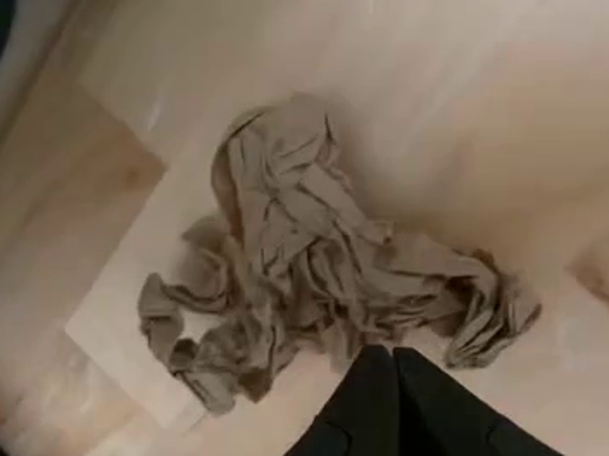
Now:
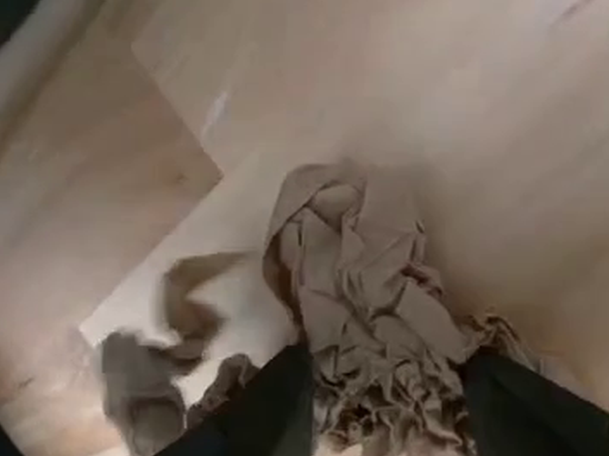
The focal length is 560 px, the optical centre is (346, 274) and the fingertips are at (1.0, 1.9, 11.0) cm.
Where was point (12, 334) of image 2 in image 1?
[2, 355]
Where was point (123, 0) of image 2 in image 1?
[68, 45]
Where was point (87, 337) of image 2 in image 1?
[72, 337]
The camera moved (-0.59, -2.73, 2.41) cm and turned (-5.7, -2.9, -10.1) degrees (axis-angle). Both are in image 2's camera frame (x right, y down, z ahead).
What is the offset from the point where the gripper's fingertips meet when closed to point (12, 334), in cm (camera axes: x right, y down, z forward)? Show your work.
In image 1: (2, 355)
Lens distortion: small
Corrected for the turn = (2, 355) rotated by (5.7, 2.9, 10.1) degrees = (37, 241)
Shift in y = 241 - 334 = -93 px
Pixels from centre = 241 - 274 = -33 px
Depth = (focal length * move down - pixels from centre * move ahead) / shift = (560 * (-2.73) - (-33) * 2.41) / (-93) = (-1528.8 - (-79.53)) / (-93) = -1449.27 / (-93) = 15.6 cm
Right of the camera = (x - centre x) * depth / focal length = (12 - 346) * 15.6 / 560 = -9.3 cm
Down from the camera = (y - centre y) * depth / focal length = (334 - 274) * 15.6 / 560 = 1.7 cm
From the fingertips = (right, down, depth) - fingertips = (-9.3, 1.7, 15.6) - (1.0, 1.9, 11.0) = (-10.3, -0.2, 4.6) cm
Would closing now pinch that exact spot? no
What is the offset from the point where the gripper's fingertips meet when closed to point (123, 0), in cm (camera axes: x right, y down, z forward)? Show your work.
In image 1: (68, 45)
Lens distortion: small
Corrected for the turn = (68, 45) rotated by (5.7, 2.9, 10.1) degrees = (139, -62)
Shift in y = -62 - 0 = -62 px
Pixels from centre = -62 - 274 = -336 px
Depth = (focal length * move down - pixels from centre * move ahead) / shift = (560 * (-2.73) - (-336) * 2.41) / (-62) = (-1528.8 - (-809.76)) / (-62) = -719.04 / (-62) = 11.6 cm
Right of the camera = (x - centre x) * depth / focal length = (123 - 346) * 11.6 / 560 = -4.6 cm
Down from the camera = (y - centre y) * depth / focal length = (0 - 274) * 11.6 / 560 = -5.7 cm
From the fingertips = (right, down, depth) - fingertips = (-4.6, -5.7, 11.6) - (1.0, 1.9, 11.0) = (-5.6, -7.6, 0.6) cm
Would closing now pinch that exact spot? no
